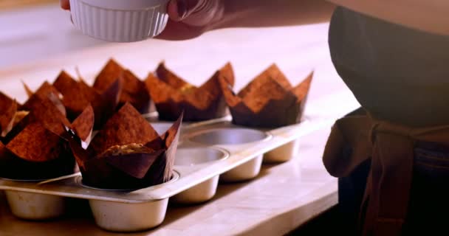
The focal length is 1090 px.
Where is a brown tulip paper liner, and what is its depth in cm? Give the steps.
Pixel: (126, 152)
Endpoints: (76, 159), (176, 144)
Size in pixels = √((176 − 76)² + (159 − 144)²) = 101 px
Real size ≈ 8.5 cm
Depth = focal length × real size / size in pixels = 1090 × 8.5 / 101 = 91.7 cm
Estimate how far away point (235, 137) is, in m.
1.134
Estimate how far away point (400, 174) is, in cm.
94.5
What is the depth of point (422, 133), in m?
0.931
